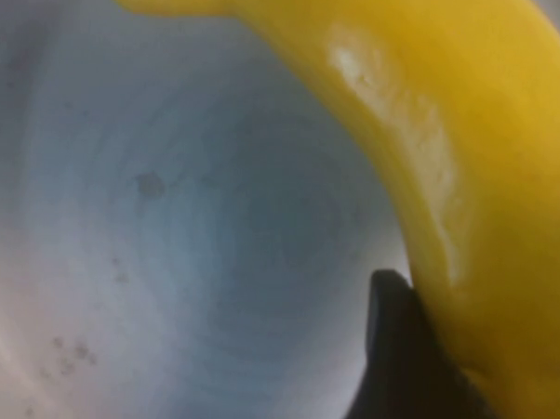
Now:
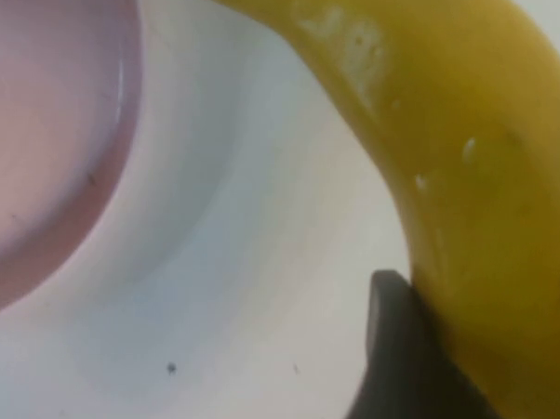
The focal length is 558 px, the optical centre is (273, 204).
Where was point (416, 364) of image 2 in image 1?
on the gripper
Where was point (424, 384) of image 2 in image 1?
on the gripper
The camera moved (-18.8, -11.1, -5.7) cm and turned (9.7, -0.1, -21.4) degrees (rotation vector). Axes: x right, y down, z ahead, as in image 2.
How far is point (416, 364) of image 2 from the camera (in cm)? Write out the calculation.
Same point in image 1: it moves with the camera, so can't triangulate
Depth ≈ 7.9 cm
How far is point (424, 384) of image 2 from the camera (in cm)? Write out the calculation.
Same point in image 1: it moves with the camera, so can't triangulate
Depth ≈ 7.4 cm
